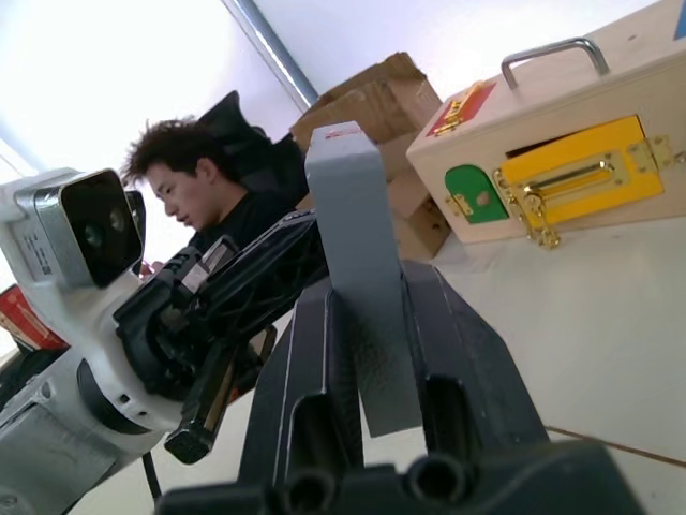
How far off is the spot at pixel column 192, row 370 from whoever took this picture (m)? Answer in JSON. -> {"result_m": 0.160}
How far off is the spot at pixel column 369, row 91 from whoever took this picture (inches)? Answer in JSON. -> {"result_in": 21.6}
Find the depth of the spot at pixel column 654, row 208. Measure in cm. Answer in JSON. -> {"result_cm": 33.3}
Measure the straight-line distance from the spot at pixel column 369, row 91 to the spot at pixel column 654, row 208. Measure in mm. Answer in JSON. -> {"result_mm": 354}
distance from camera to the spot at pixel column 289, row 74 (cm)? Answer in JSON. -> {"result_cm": 100.2}
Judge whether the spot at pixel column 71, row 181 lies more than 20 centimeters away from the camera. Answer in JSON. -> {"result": false}
